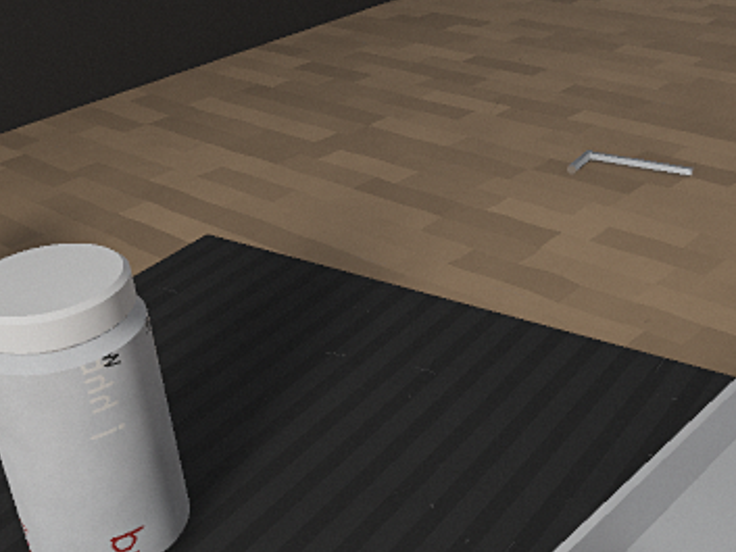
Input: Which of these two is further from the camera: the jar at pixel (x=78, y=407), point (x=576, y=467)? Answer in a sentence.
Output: Between the jar at pixel (x=78, y=407) and point (x=576, y=467), the object deeper in the scene is point (x=576, y=467).
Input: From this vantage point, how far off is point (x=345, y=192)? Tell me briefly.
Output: The distance from the camera to point (x=345, y=192) is 72.3 centimeters.
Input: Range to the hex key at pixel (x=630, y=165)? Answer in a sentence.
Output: The camera is separated from the hex key at pixel (x=630, y=165) by 71.6 centimeters.
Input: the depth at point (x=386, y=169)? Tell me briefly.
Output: The depth at point (x=386, y=169) is 75.2 centimeters.
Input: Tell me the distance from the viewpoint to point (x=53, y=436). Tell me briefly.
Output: Measured from the camera, point (x=53, y=436) is 37.8 centimeters away.
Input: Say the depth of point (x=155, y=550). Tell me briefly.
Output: The depth of point (x=155, y=550) is 41.5 centimeters.
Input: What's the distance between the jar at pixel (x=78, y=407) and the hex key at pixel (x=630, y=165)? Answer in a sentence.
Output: Measured point to point, the jar at pixel (x=78, y=407) and the hex key at pixel (x=630, y=165) are 45.4 centimeters apart.
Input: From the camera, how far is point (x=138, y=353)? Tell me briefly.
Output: Looking through the camera, point (x=138, y=353) is about 38.6 centimeters away.
